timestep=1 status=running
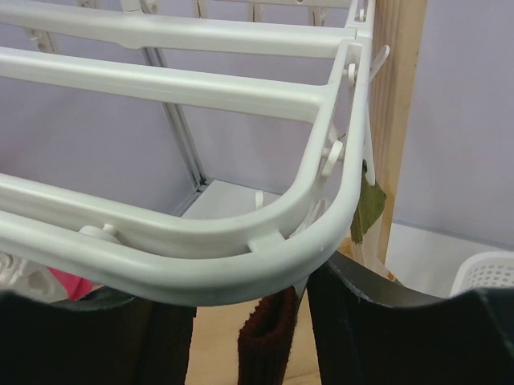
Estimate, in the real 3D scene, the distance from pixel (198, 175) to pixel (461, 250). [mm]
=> Looks like 633 mm.
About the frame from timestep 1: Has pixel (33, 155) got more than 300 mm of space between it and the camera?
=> yes
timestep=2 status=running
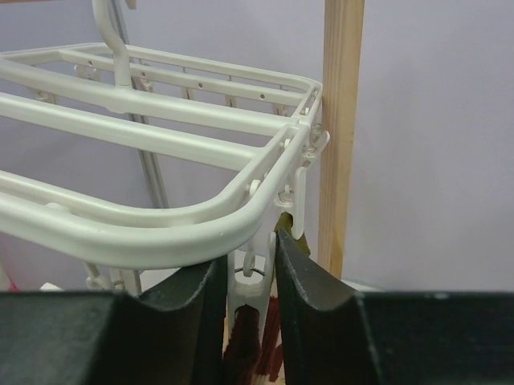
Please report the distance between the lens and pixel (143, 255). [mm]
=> Roughly 100 mm from the viewpoint.
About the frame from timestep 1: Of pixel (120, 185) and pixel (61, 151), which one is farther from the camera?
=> Pixel (120, 185), it's more distant.
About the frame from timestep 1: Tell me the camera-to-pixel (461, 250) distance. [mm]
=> Estimated at 568 mm.
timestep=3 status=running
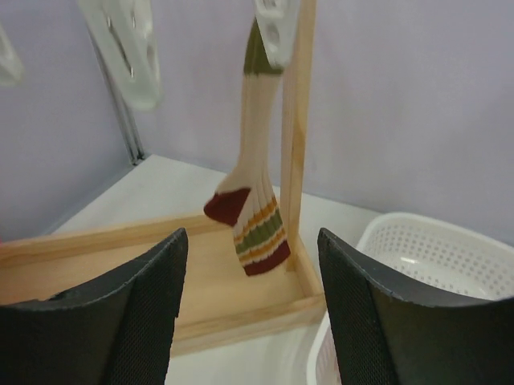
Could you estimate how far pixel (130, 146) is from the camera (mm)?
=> I'd estimate 840 mm.
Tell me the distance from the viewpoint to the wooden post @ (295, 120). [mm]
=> 350 mm.
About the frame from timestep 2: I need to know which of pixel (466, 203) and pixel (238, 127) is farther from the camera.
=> Probably pixel (466, 203).
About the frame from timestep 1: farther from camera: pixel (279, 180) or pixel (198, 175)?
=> That's pixel (198, 175).
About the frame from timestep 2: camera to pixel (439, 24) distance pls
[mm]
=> Around 426 mm.
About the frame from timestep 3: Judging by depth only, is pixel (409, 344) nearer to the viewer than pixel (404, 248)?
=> yes
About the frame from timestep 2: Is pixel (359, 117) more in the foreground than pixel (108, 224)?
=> no
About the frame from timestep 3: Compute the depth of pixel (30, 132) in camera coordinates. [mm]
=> 604 mm from the camera.
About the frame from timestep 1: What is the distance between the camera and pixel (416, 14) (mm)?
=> Somewhere near 219 mm.
